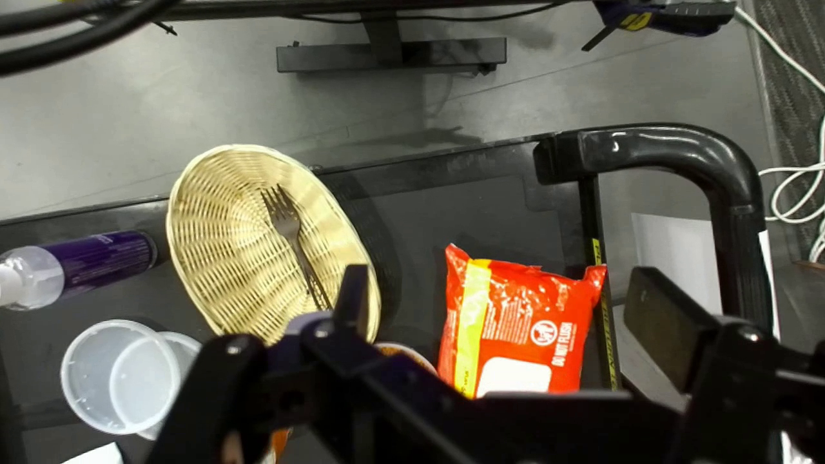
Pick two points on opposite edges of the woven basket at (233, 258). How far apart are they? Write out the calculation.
Physical size ≈ 17.6 cm
Opposite edges: (169, 246), (360, 241)
Apparent size = √((360 − 169)² + (246 − 241)²) = 191 px
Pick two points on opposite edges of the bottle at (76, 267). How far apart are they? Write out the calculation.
Physical size ≈ 4.3 cm
Opposite edges: (72, 240), (80, 292)
Apparent size = √((80 − 72)² + (292 − 240)²) = 53 px
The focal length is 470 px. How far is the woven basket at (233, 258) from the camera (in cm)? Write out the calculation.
Distance from the camera = focal length × physical size ÷ apparent size = 470 × 17.6 ÷ 191 = 43.3 cm
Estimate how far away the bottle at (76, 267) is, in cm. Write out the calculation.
Distance from the camera = focal length × physical size ÷ apparent size = 470 × 4.3 ÷ 53 = 38.1 cm
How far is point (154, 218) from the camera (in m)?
0.487
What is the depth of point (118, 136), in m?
1.373
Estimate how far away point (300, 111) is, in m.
1.337
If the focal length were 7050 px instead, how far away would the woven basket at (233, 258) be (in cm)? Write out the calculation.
Distance from the camera = focal length × physical size ÷ apparent size = 7050 × 17.6 ÷ 191 = 649.6 cm
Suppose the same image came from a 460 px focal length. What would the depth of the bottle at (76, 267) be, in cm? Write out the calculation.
Distance from the camera = focal length × physical size ÷ apparent size = 460 × 4.3 ÷ 53 = 37.3 cm
